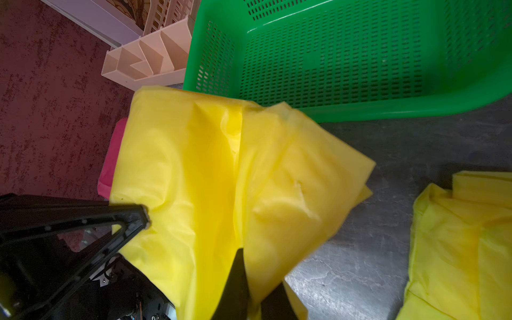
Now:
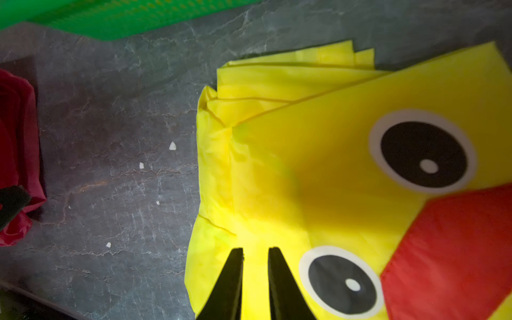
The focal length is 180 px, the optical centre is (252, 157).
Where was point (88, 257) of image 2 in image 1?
hidden
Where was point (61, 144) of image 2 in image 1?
hidden
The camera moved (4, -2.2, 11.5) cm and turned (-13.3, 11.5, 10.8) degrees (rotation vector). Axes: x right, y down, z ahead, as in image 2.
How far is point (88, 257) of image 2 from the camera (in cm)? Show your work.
In image 1: hidden, so can't triangulate
Depth by eye ≈ 25.1 cm
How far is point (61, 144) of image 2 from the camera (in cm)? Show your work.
In image 1: hidden, so can't triangulate
Depth by eye ≈ 24.9 cm
